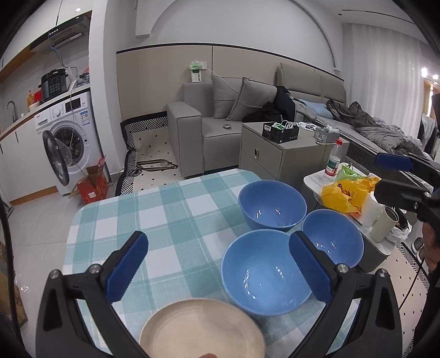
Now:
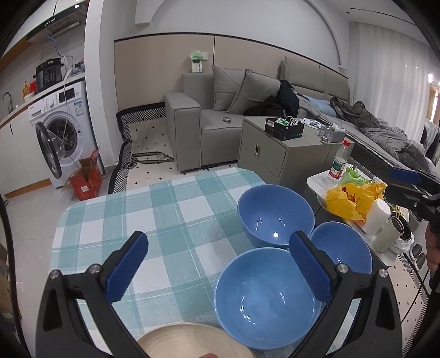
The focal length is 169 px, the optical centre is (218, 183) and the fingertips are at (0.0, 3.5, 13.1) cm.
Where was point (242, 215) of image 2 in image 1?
[244, 206]
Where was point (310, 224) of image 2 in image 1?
[302, 211]
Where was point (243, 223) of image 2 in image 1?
[243, 211]
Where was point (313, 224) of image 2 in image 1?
[305, 211]
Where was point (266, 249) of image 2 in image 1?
[263, 230]
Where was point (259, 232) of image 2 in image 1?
[259, 219]
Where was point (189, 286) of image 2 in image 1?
[197, 270]
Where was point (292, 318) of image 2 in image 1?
[291, 292]
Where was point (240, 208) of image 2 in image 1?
[241, 200]
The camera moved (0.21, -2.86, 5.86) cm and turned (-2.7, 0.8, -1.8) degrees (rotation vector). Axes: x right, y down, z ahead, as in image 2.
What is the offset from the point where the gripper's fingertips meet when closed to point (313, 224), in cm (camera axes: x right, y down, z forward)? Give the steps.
In image 1: (305, 211)
Lens distortion: too large to triangulate
Depth ≈ 29.7 cm
Right of the camera ≈ 19.3 cm
Down from the camera ≈ 8.4 cm
Offset = (right, down, depth) − fingertips = (19.3, 8.4, 29.7) − (0.0, 3.5, 13.1) = (19.3, 4.9, 16.6) cm
Between the fingers? no
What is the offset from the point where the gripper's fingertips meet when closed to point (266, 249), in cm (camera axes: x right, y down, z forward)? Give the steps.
In image 1: (263, 230)
Lens distortion: too large to triangulate
Depth ≈ 25.5 cm
Right of the camera ≈ 7.9 cm
Down from the camera ≈ 10.9 cm
Offset = (right, down, depth) − fingertips = (7.9, 10.9, 25.5) − (0.0, 3.5, 13.1) = (7.9, 7.4, 12.4) cm
Between the fingers? no
